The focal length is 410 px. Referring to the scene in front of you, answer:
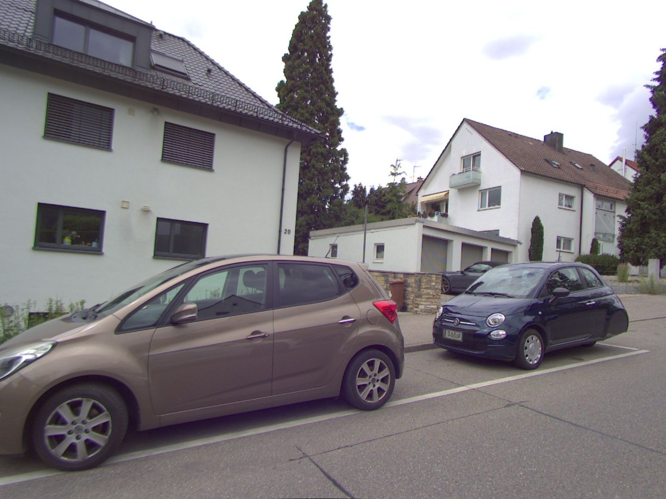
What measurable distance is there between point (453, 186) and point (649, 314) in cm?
2021

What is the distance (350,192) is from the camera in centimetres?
4187

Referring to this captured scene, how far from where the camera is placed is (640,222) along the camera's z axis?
23.0 meters

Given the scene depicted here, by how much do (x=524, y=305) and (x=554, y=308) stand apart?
596 mm

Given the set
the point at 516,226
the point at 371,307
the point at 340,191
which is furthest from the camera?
the point at 340,191

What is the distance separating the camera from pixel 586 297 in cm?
673

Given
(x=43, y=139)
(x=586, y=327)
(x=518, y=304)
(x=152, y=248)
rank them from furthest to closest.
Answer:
1. (x=152, y=248)
2. (x=43, y=139)
3. (x=586, y=327)
4. (x=518, y=304)

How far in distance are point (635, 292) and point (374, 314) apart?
57.1ft

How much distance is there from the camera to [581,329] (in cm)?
671

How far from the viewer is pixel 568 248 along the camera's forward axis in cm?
2804

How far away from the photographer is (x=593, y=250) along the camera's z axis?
27669mm

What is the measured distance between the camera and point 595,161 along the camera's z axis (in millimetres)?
35274

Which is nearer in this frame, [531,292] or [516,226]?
[531,292]

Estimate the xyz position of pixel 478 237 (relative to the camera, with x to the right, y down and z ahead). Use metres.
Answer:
(6.94, -0.55, 19.84)

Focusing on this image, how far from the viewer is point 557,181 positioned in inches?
1083

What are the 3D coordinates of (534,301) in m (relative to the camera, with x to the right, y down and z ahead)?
(2.98, 0.74, 6.13)

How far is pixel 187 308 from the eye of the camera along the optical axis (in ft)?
10.6

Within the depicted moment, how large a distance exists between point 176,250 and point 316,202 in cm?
2352

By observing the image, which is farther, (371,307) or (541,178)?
(541,178)

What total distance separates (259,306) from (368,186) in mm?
42372

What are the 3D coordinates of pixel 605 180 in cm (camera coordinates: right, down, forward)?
(2009, -489, 3076)

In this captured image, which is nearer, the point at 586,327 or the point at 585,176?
the point at 586,327

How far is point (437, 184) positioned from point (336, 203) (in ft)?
27.9
